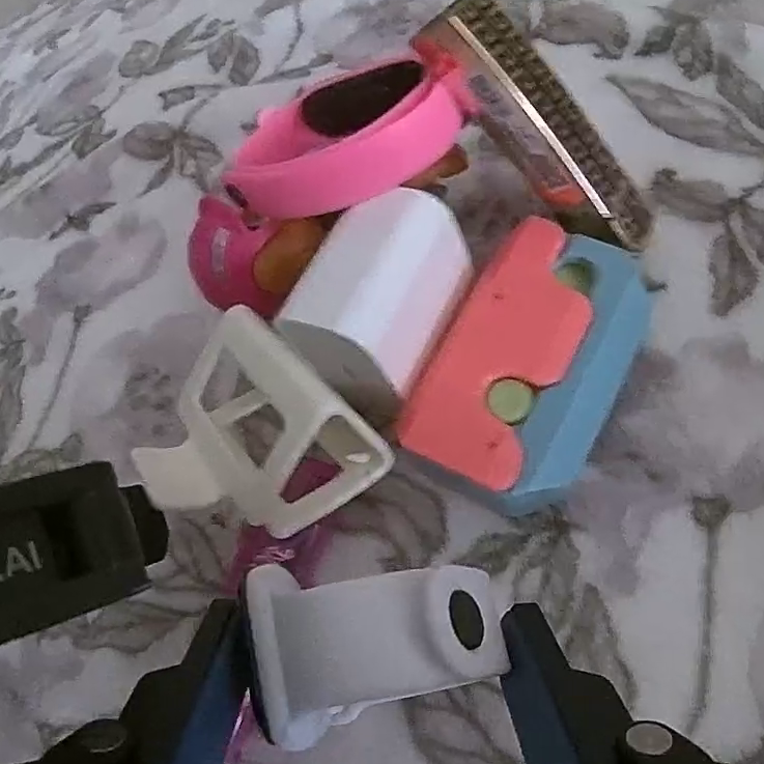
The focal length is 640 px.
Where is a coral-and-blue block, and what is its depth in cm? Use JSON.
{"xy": [524, 371], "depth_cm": 13.8}
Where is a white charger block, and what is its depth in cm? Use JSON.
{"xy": [387, 287], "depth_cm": 13.3}
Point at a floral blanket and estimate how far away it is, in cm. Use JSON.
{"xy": [718, 444], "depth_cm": 13.6}
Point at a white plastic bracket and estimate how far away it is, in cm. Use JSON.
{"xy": [379, 639], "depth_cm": 9.0}
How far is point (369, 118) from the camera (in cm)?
15.7
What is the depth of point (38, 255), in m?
0.247
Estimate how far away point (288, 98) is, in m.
0.221
